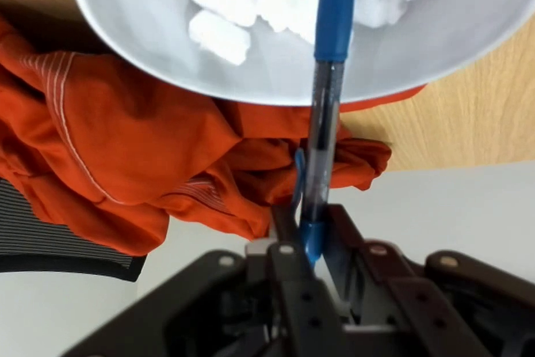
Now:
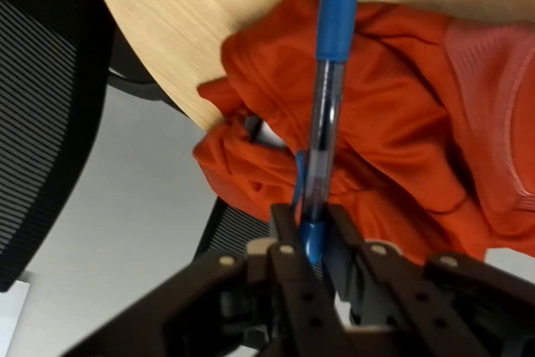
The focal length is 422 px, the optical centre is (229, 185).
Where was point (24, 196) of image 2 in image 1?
out of view
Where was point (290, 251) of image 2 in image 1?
on the gripper
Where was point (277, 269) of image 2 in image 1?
on the gripper
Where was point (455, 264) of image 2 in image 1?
on the gripper
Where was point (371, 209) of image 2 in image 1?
[48, 194]
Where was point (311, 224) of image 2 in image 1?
on the gripper
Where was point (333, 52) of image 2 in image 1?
moved
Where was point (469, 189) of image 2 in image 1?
hidden
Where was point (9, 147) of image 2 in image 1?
out of view
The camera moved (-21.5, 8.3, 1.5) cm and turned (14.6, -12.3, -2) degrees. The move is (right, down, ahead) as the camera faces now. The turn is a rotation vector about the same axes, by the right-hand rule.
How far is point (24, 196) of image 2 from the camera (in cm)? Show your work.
Same point in image 1: out of view, so can't triangulate
Depth by eye ~ 51.4 cm
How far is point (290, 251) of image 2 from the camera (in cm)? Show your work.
Same point in image 1: it moves with the camera, so can't triangulate
Depth by eye ~ 12.7 cm
